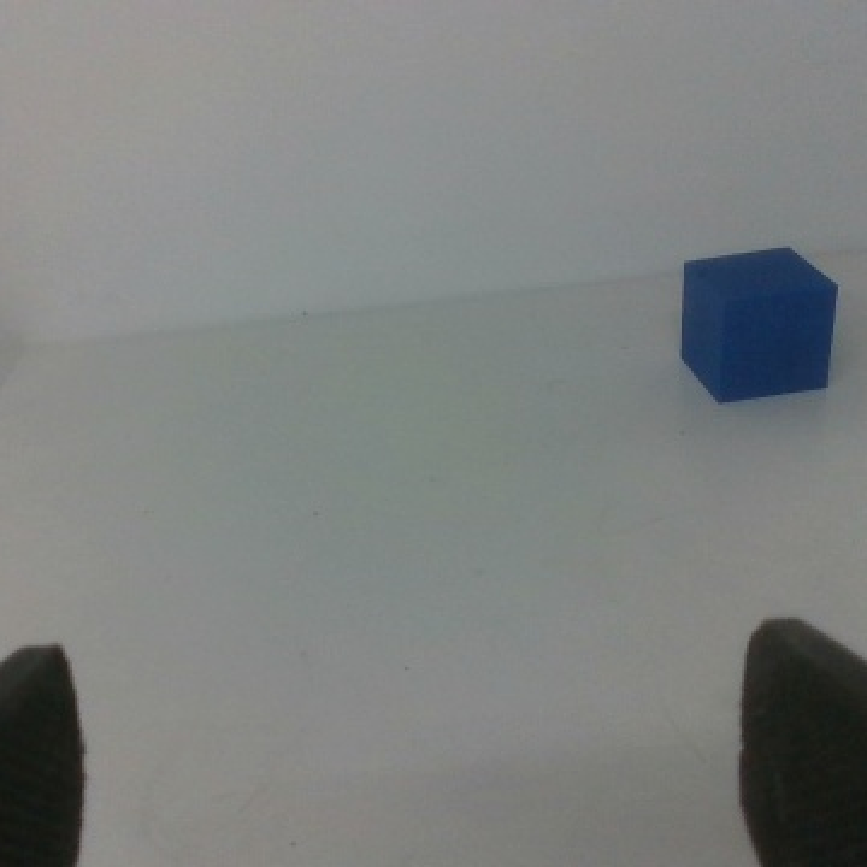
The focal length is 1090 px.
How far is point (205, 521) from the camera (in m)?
0.474
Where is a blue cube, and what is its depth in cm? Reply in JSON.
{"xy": [757, 321], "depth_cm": 48.6}
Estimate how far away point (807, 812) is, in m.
0.104
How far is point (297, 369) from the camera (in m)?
0.598
